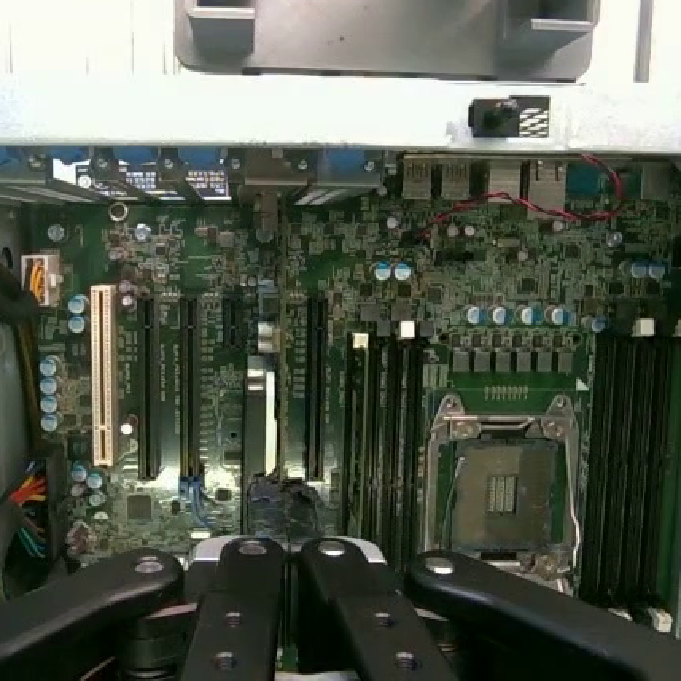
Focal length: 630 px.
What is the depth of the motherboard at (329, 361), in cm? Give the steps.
Physical size: about 31.0 cm
Edge pixels: (39, 340), (666, 387)
Size in the image = sqrt((666 - 39)^2 + (387 - 340)^2) = 629 px
Distance from the camera = focal length * physical size / size in the image = 630 * 31.0 / 629 = 31.0 cm
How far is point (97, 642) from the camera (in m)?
0.090
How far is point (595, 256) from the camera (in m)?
0.305
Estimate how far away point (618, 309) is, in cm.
30.3
